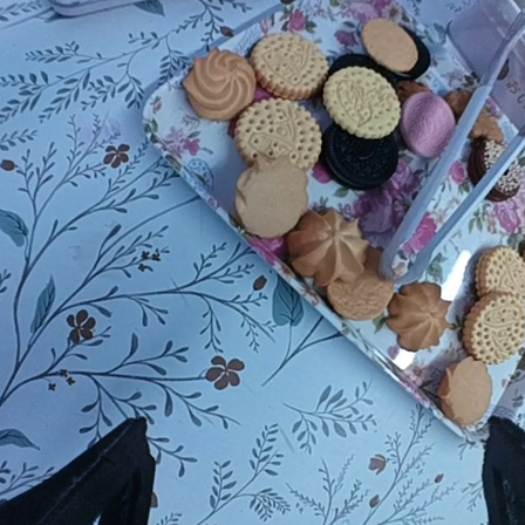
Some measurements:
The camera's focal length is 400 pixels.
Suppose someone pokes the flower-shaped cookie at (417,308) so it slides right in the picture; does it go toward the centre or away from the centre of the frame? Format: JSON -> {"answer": "away from the centre"}
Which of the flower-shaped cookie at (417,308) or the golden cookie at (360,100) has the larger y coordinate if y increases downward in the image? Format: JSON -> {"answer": "the flower-shaped cookie"}
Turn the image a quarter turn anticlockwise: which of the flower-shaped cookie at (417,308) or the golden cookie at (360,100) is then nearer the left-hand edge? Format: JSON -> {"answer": "the golden cookie"}
